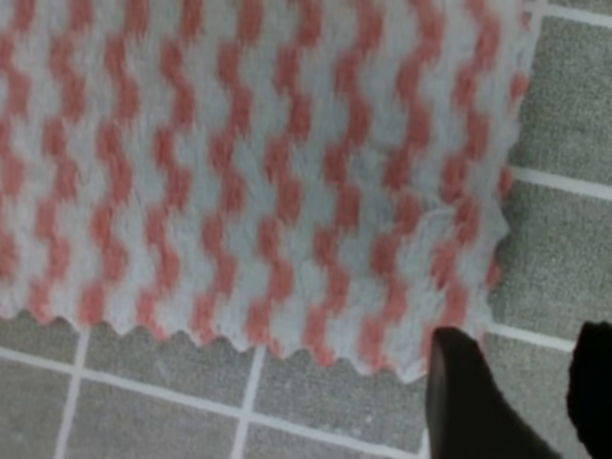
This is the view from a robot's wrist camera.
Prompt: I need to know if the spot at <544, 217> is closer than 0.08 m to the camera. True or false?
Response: false

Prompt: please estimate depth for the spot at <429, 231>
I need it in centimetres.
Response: 14.8

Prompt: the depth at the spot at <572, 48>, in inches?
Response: 5.6

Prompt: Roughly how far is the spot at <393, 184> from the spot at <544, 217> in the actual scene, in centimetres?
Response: 3.8

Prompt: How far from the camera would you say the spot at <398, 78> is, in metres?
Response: 0.145

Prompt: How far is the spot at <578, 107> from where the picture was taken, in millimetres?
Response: 142

